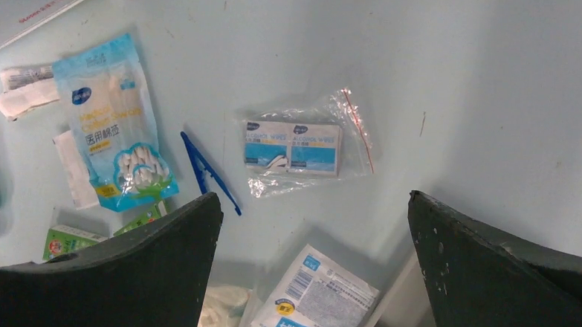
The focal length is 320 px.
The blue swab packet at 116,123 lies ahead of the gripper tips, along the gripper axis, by 15.8cm.
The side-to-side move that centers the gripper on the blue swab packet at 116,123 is 20.7cm left.
